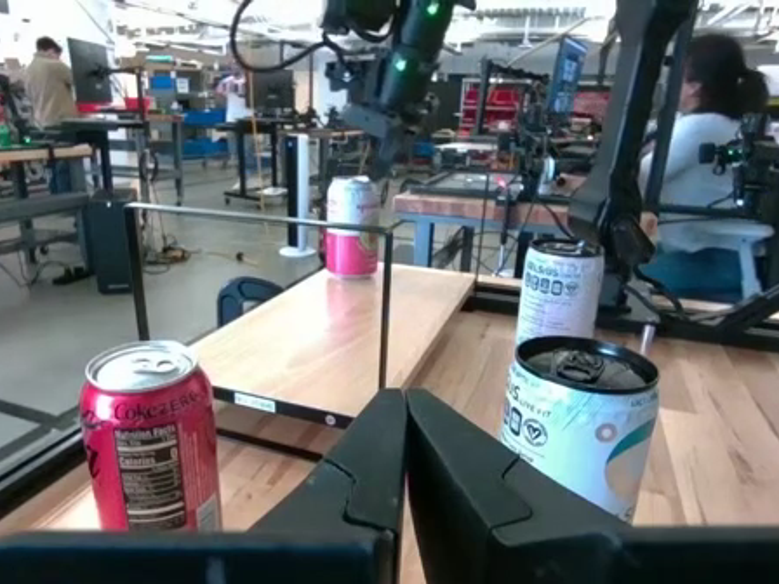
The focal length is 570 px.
If the picture were rotated 90 degrees to the right, would the pale can at [581, 411] sit above or below the red can at [148, 419]? Answer in JSON. -> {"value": "below"}
If a person has spotted the pale can at [581, 411], is looking rightward in the picture the right advice for finding the red can at [148, 419]? Answer in JSON. -> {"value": "no"}
